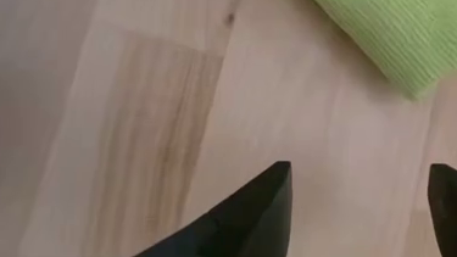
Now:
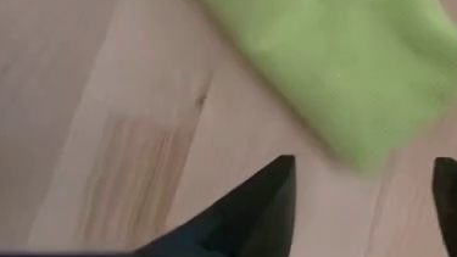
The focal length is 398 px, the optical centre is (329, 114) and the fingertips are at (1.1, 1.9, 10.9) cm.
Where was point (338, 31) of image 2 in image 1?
out of view
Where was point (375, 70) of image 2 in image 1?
out of view
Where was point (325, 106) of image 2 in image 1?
[372, 22]
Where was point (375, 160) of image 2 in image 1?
[430, 82]
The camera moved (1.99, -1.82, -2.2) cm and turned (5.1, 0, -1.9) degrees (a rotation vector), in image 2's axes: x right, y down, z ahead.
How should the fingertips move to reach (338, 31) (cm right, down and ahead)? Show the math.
Match in image 1: out of view, so can't triangulate
Estimated depth: about 18.1 cm
Right of the camera = (x - centre x) * depth / focal length = (338 - 329) * 18.1 / 398 = 0.4 cm
Down from the camera = (y - centre y) * depth / focal length = (31 - 114) * 18.1 / 398 = -3.8 cm
Offset = (right, down, depth) - fingertips = (0.4, -3.8, 18.1) - (1.1, 1.9, 10.9) = (-0.7, -5.7, 7.2) cm
Between the fingers? no
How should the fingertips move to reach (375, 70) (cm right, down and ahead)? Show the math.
Match in image 1: out of view, so can't triangulate
Estimated depth: about 18.3 cm
Right of the camera = (x - centre x) * depth / focal length = (375 - 329) * 18.3 / 398 = 2.1 cm
Down from the camera = (y - centre y) * depth / focal length = (70 - 114) * 18.3 / 398 = -2.0 cm
Offset = (right, down, depth) - fingertips = (2.1, -2.0, 18.3) - (1.1, 1.9, 10.9) = (1.0, -3.9, 7.4) cm
Between the fingers? no
